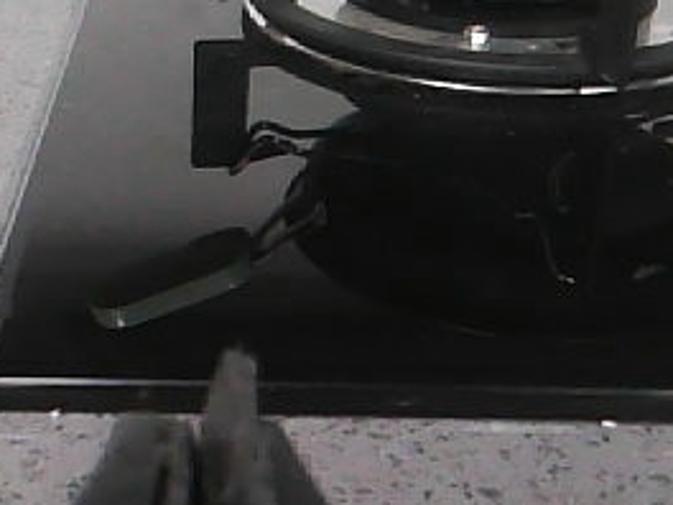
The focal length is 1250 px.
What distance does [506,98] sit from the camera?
38.3cm

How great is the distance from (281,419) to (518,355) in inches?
2.01

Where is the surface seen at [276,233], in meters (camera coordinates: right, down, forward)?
(-0.014, -0.005, 0.302)

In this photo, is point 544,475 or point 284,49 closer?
point 544,475

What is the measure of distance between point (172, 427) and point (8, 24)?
1.184 feet

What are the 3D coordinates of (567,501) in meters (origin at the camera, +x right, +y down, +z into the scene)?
(0.040, 0.044, 0.228)

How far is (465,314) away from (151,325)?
6.8cm

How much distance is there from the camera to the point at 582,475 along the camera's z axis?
23.5cm

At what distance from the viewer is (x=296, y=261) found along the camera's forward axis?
0.291 metres

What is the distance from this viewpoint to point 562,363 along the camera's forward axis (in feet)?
0.851

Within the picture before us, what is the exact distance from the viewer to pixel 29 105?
1.240 ft

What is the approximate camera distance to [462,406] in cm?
25.0

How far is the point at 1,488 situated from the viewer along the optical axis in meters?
0.220

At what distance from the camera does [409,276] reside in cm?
28.7

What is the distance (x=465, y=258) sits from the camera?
296 millimetres

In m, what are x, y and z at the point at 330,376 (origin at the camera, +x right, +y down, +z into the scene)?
(-0.001, 0.025, 0.251)

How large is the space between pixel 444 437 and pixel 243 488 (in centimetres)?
14.4

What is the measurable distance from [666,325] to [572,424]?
1.61 inches

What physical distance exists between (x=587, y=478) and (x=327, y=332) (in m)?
0.061
